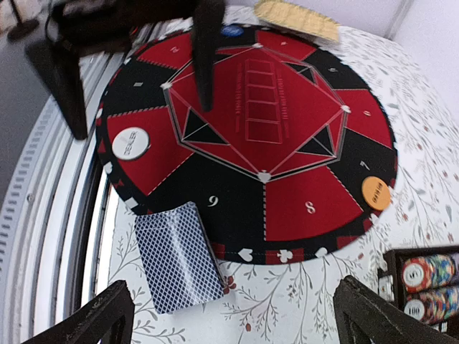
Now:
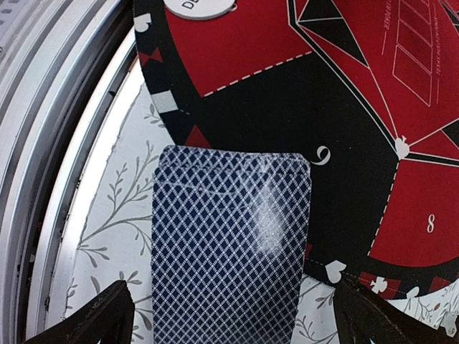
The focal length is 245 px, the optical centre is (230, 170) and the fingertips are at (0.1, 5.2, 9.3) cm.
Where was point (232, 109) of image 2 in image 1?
[162, 196]
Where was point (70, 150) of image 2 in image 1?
[89, 243]
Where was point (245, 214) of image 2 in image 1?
[171, 235]
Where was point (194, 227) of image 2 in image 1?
[155, 248]
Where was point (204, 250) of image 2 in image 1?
[163, 258]
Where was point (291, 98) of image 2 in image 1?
[188, 180]
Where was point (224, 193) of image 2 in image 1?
[160, 228]
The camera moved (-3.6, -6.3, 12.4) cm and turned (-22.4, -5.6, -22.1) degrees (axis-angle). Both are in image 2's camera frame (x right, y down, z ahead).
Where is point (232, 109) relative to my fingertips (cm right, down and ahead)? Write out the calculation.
Same point in image 1: (162, 196)
Lens distortion: too large to triangulate
Depth ≈ 12.4 cm
Right of the camera = (x - centre x) · depth / focal length = (232 - 230) · 12.4 / 245 = 0.1 cm
Down from the camera = (y - centre y) · depth / focal length = (109 - 170) · 12.4 / 245 = -3.1 cm
Offset = (right, down, depth) - fingertips = (0.1, -3.1, 12.4) - (0.1, 5.2, 9.3) = (0.0, -8.3, 3.1) cm
Between the fingers? no
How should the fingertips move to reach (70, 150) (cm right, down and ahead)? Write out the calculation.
Same point in image 1: (89, 243)
Lens distortion: too large to triangulate
Depth ≈ 12.1 cm
Right of the camera ≈ -9.3 cm
Down from the camera ≈ -1.1 cm
Offset = (right, down, depth) - fingertips = (-9.3, -1.1, 12.1) - (0.1, 5.2, 9.3) = (-9.4, -6.3, 2.8) cm
Between the fingers? no
